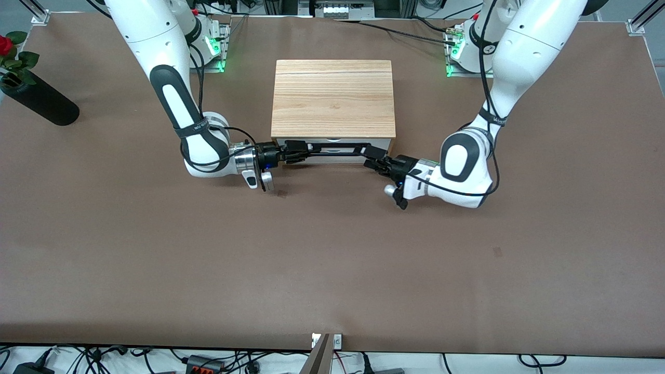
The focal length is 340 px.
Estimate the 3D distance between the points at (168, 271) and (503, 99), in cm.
103.3
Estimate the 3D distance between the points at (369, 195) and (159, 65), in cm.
68.8
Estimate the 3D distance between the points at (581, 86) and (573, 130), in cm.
19.2
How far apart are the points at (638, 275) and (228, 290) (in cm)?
123.1
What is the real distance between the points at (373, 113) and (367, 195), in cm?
27.7
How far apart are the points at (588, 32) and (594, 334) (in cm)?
111.1
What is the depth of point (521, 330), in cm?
97.6
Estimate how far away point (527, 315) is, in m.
0.988
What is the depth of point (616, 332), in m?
0.971
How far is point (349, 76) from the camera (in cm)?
99.9
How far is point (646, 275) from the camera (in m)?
1.021
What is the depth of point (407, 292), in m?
1.009
